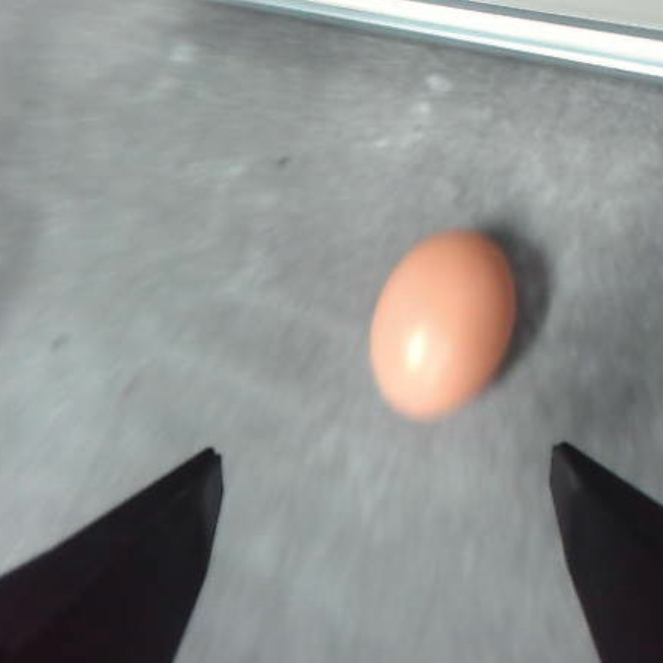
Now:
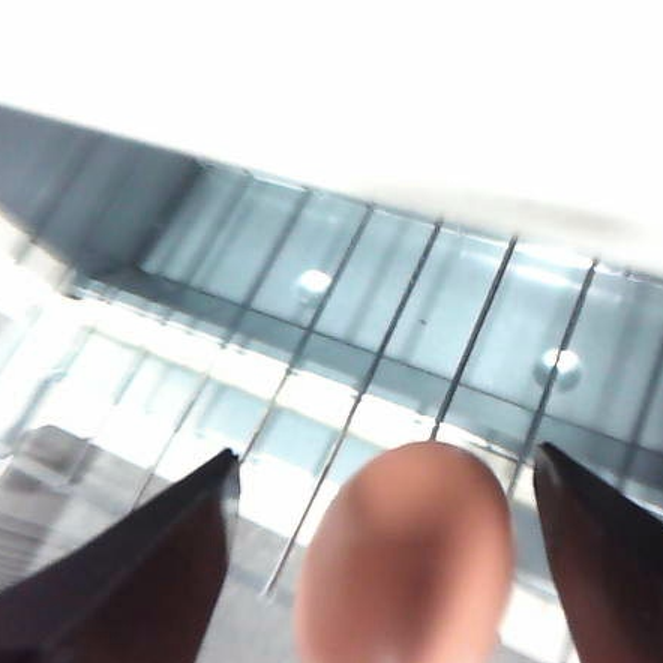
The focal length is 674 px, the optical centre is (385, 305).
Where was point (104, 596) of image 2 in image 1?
on the gripper
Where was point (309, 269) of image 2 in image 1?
out of view
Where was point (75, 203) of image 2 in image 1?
out of view
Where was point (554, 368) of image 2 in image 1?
out of view
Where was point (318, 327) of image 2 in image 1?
out of view
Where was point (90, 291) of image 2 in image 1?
out of view
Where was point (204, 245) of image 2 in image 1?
out of view
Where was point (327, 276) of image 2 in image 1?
out of view
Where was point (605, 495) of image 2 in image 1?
on the gripper
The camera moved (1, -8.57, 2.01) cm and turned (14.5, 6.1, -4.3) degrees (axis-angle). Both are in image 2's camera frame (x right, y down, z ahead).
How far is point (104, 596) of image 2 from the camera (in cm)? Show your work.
Match in image 1: it moves with the camera, so can't triangulate
Depth by eye ≈ 7.5 cm
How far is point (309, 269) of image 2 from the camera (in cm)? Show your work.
Match in image 1: out of view, so can't triangulate
Depth by eye ≈ 27.7 cm
